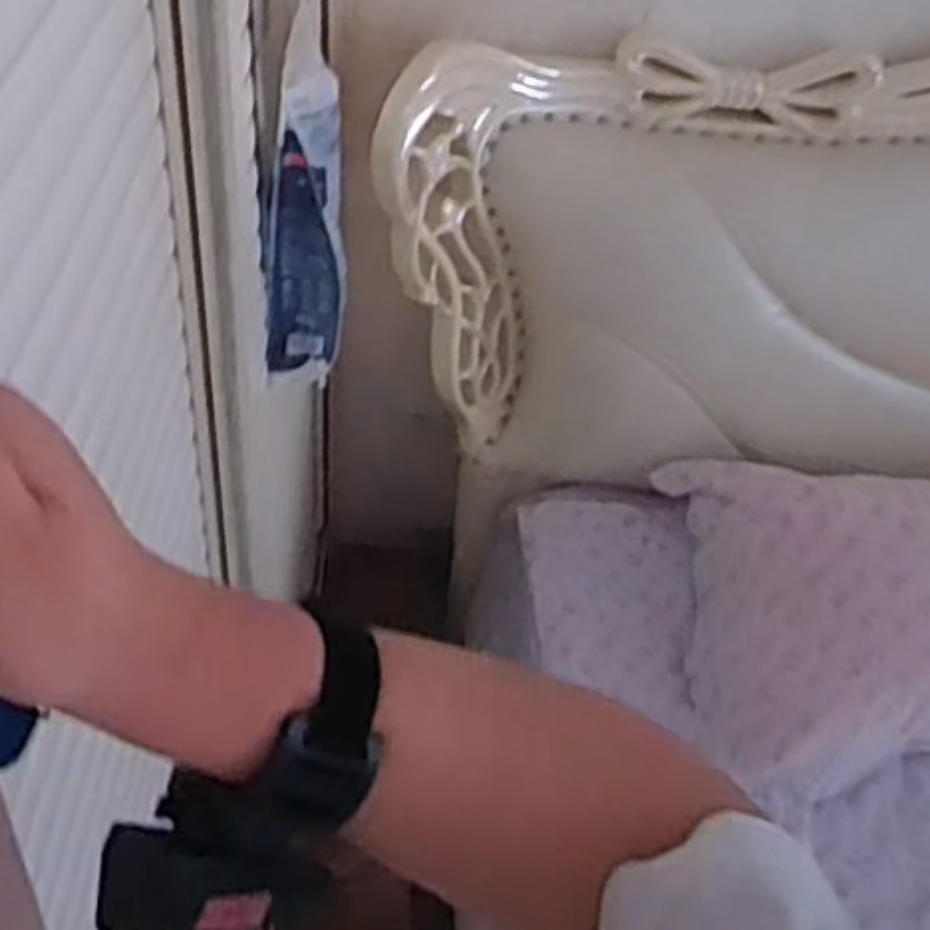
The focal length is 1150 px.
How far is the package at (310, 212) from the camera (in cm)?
116.3
